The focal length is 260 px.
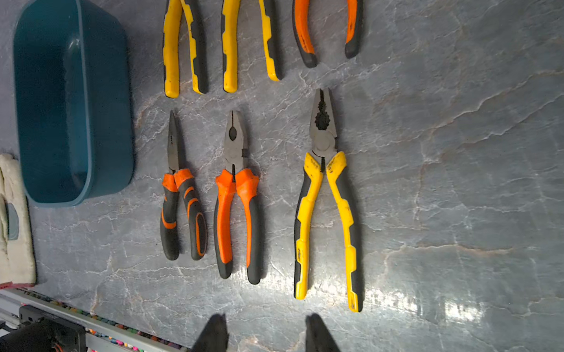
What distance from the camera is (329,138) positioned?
0.23 meters

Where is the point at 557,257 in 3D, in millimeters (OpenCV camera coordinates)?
(180, 51, 188)

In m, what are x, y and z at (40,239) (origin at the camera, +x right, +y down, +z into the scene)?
(-0.438, 0.107, 0.442)

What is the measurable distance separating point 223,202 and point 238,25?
0.563 ft

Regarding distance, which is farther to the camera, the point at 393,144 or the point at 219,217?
the point at 219,217

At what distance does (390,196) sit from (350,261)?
0.06 m

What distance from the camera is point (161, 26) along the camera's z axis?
316mm

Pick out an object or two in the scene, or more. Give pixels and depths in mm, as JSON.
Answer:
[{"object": "dark teal storage box", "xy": [70, 95], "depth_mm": 375}]

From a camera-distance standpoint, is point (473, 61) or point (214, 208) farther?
point (214, 208)

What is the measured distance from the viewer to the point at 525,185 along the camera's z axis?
7.60 inches

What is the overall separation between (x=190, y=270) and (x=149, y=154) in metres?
0.15

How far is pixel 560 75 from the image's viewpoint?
0.610ft

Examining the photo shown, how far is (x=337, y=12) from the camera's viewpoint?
0.24 metres

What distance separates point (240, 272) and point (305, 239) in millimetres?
90

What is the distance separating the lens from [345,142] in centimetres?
23.7

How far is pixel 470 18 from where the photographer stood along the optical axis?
7.97 inches

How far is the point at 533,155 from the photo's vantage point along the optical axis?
0.19m

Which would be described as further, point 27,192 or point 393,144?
point 27,192
